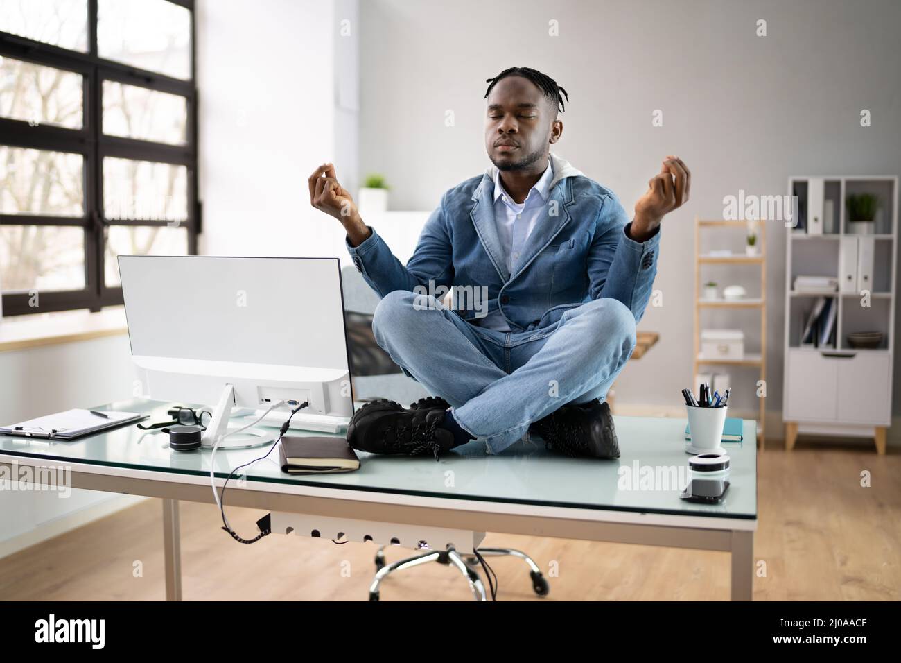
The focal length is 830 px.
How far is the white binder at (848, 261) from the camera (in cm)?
431.2
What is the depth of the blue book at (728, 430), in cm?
182.9
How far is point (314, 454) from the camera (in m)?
1.54
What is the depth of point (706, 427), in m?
1.66
